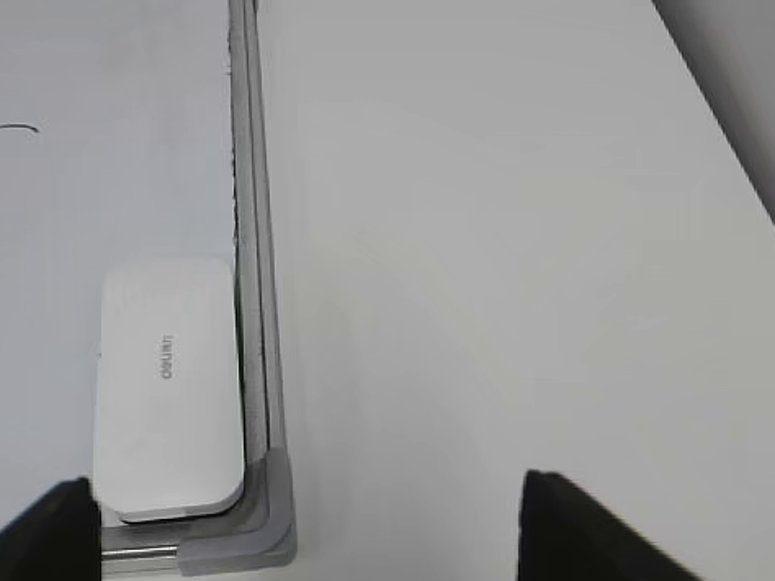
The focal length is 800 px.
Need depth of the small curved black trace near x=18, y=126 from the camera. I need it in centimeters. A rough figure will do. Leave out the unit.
48
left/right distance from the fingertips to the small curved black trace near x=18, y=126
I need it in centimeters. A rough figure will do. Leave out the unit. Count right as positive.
-16
